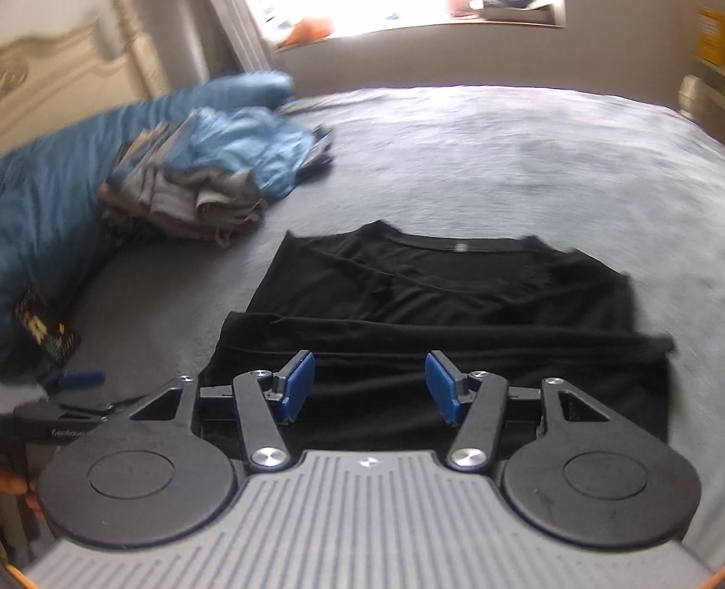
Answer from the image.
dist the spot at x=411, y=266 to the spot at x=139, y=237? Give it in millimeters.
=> 557 millimeters.
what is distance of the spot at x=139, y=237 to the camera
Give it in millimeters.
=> 583 millimeters.
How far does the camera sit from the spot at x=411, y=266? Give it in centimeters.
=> 38.2 centimeters.
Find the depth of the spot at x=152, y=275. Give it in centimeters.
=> 51.3 centimeters.
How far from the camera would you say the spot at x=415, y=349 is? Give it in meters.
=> 0.313 meters.
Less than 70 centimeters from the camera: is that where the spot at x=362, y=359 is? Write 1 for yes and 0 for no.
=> 1
